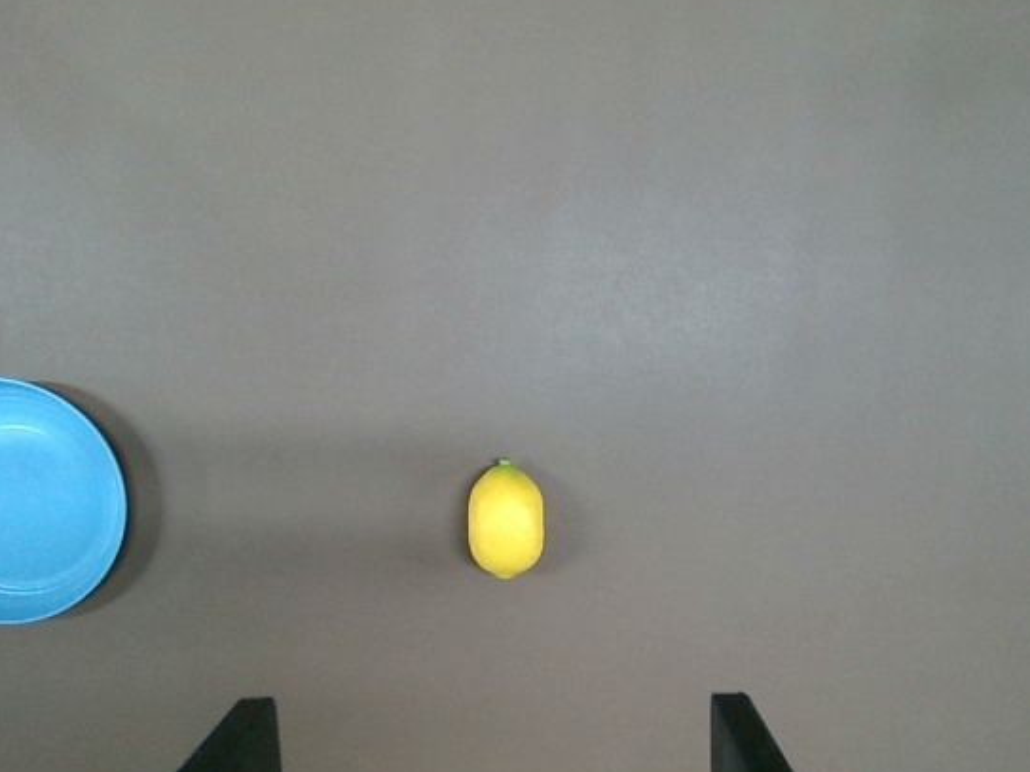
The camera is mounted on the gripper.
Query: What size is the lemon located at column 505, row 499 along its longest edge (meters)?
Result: 0.091 meters
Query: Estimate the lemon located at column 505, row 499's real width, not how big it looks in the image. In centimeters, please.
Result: 5.7 centimeters
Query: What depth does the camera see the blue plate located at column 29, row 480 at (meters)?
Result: 0.589 meters
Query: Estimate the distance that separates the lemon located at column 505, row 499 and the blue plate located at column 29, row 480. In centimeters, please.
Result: 39.0 centimeters
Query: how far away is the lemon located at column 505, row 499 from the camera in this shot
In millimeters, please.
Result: 553 millimeters
